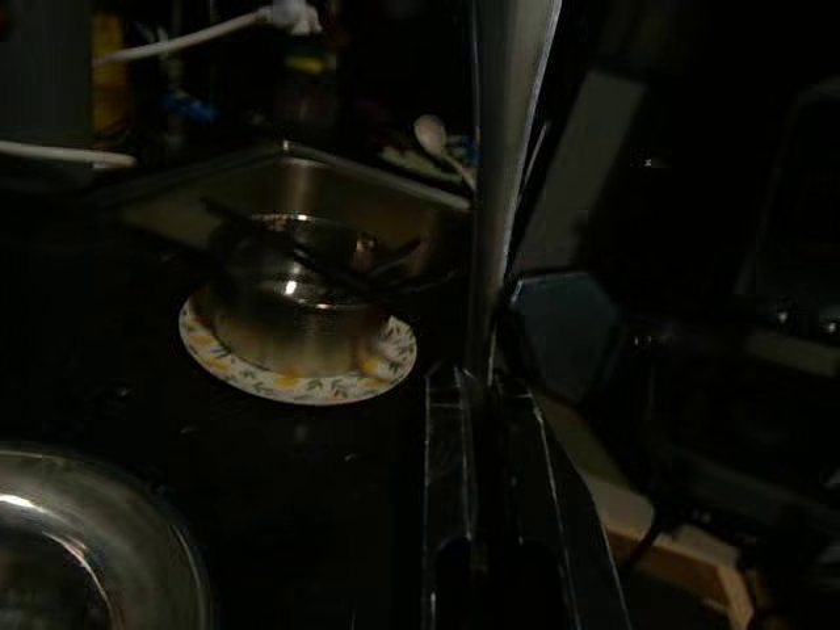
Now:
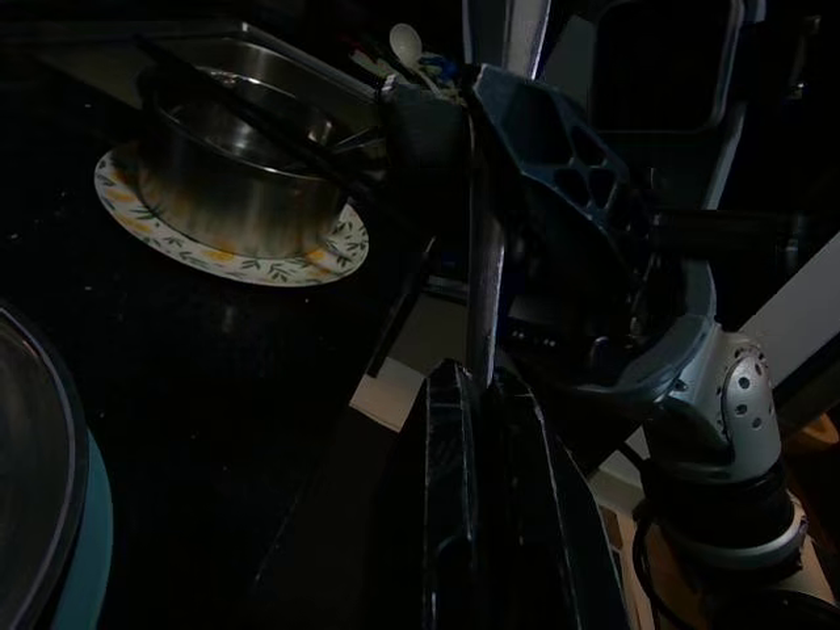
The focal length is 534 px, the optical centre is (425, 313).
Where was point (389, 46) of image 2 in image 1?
[415, 138]
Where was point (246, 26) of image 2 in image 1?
[286, 144]
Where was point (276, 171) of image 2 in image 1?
[328, 306]
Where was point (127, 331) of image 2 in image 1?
[220, 466]
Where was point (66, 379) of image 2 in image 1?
[188, 540]
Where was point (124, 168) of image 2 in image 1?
[201, 311]
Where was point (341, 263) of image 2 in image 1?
[393, 370]
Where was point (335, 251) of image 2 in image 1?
[386, 358]
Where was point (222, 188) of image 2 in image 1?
[284, 324]
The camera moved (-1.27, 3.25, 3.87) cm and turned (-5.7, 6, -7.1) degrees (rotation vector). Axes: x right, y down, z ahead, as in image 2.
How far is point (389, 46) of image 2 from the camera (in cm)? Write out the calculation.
Same point in image 1: (415, 138)
Lens distortion: small
With the camera's turn undone = (415, 138) rotated by (5.7, -6, 7.1) degrees = (384, 72)
Parallax in y = 72 - 46 = 26 px
Pixels from centre = 72 - 313 = -241 px
Depth = (focal length * move down - pixels from centre * move ahead) / parallax = (534 * 3.25 - (-241) * 3.87) / 26 = (1735.5 - (-932.67)) / 26 = 2668.17 / 26 = 102.6 cm
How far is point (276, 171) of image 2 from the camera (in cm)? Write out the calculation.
Same point in image 1: (328, 306)
Lens distortion: small
With the camera's turn undone = (328, 306) rotated by (5.7, -6, 7.1) degrees = (273, 236)
Parallax in y = 236 - 171 = 65 px
Pixels from centre = 236 - 313 = -77 px
Depth = (focal length * move down - pixels from centre * move ahead) / parallax = (534 * 3.25 - (-77) * 3.87) / 65 = (1735.5 - (-297.99)) / 65 = 2033.49 / 65 = 31.3 cm
